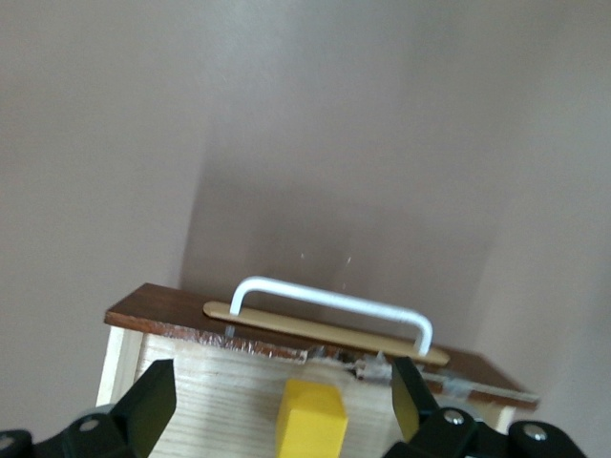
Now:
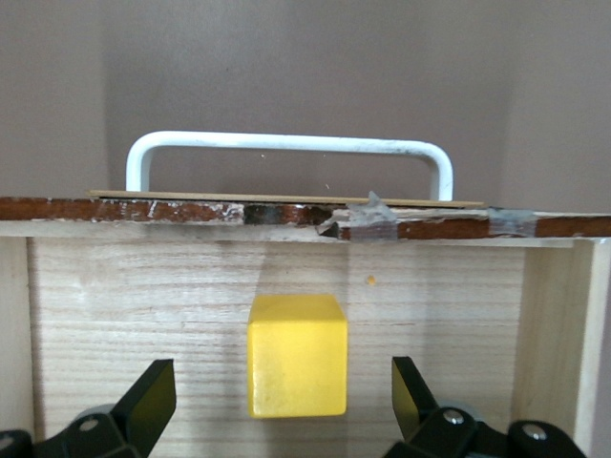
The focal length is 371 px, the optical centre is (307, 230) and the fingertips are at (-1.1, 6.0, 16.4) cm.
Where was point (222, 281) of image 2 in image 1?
[269, 365]
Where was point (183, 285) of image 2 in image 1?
[243, 363]
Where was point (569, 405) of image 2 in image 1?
out of view
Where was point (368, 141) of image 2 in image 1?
[384, 309]
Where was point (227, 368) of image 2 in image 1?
[257, 421]
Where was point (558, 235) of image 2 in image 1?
[481, 400]
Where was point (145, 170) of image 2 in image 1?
[242, 299]
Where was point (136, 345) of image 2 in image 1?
[201, 395]
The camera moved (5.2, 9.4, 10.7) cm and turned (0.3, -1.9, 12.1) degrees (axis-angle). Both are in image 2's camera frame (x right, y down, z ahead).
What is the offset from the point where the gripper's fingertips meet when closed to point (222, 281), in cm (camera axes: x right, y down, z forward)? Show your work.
Match in image 1: (269, 365)
Lens distortion: small
Without the rotation = (269, 365) rotated by (-0.3, 1.9, -12.1) degrees = (311, 371)
Disparity in y = 371 - 281 = 90 px
Pixels from centre = 371 - 230 = 141 px
Depth = (focal length * move down - pixels from centre * move ahead) / disparity = (371 * 9.4 - 141 * 10.7) / 90 = (3487.4 - 1508.7) / 90 = 1978.7 / 90 = 22.0 cm
Right of the camera = (x - centre x) * depth / focal length = (222 - 307) * 22.0 / 371 = -5.0 cm
Down from the camera = (y - centre y) * depth / focal length = (281 - 230) * 22.0 / 371 = 3.0 cm
Offset = (right, down, depth) - fingertips = (-5.0, 3.0, 22.0) - (-1.1, 6.0, 16.4) = (-3.9, -3.0, 5.6) cm
Is that point where the fingertips would close? no
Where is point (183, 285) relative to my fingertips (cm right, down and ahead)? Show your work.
Match in image 1: (243, 363)
Lens distortion: small
Without the rotation = (243, 363) rotated by (-0.3, 1.9, -12.1) degrees = (285, 374)
Disparity in x = 285 - 183 = 102 px
Pixels from centre = 285 - 307 = -22 px
Depth = (focal length * move right - pixels from centre * move ahead) / disparity = (371 * 5.2 - (-22) * 10.7) / 102 = (1929.2 - (-235.4)) / 102 = 2164.6 / 102 = 21.2 cm
Right of the camera = (x - centre x) * depth / focal length = (183 - 307) * 21.2 / 371 = -7.1 cm
Down from the camera = (y - centre y) * depth / focal length = (285 - 230) * 21.2 / 371 = 3.1 cm
Offset = (right, down, depth) - fingertips = (-7.1, 3.1, 21.2) - (-1.1, 6.0, 16.4) = (-6.0, -2.9, 4.8) cm
Is that point where the fingertips would close? no
